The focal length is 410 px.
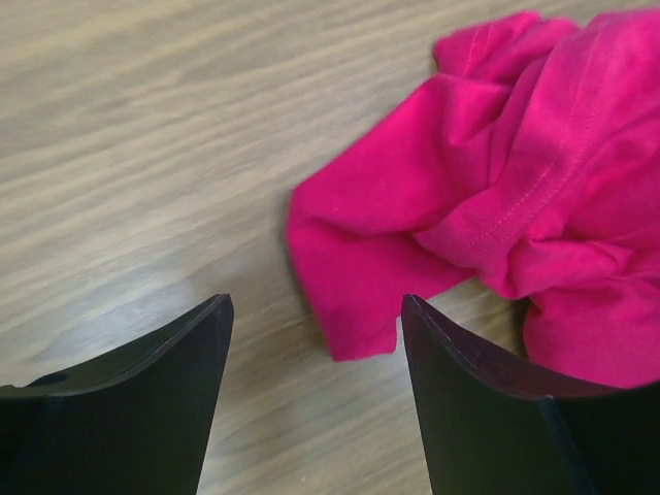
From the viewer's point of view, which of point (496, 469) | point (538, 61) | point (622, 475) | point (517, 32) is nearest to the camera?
point (622, 475)

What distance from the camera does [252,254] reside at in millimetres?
191

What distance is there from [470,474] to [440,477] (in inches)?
1.01

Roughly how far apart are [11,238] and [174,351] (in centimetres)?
13.0

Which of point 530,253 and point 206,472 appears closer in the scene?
point 530,253

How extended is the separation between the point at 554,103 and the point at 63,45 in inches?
8.04

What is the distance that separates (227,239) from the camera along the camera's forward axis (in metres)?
0.19

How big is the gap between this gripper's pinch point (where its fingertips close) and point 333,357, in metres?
0.05

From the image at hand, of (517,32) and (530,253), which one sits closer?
(530,253)

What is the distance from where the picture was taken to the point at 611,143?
15.1 cm

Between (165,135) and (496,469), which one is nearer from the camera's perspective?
(496,469)

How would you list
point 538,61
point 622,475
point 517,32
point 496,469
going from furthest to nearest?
point 517,32 > point 538,61 > point 496,469 > point 622,475

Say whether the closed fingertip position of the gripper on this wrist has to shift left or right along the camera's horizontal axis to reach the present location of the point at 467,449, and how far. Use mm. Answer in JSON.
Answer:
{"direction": "right", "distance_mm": 33}

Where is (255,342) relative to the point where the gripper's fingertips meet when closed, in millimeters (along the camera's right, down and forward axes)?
(-30, 24, 41)

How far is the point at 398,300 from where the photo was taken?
0.629ft

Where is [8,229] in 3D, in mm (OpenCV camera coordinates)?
(-140, -10, 172)

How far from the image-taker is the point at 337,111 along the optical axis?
0.20 metres

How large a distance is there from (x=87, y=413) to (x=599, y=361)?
186 millimetres

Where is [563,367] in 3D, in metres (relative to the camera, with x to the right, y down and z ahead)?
(0.102, 0.051, 0.177)

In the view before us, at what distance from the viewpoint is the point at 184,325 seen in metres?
0.11

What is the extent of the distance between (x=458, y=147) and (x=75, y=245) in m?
0.17

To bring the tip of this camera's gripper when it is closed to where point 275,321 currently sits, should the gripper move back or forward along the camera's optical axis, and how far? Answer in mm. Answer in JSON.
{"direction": "forward", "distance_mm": 43}

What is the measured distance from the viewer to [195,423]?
0.363 ft

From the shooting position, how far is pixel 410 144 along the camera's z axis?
0.591ft

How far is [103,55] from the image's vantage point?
0.587 feet

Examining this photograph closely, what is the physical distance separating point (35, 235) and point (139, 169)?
2.06 inches

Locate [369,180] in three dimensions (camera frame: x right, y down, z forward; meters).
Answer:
(0.016, -0.032, 0.180)
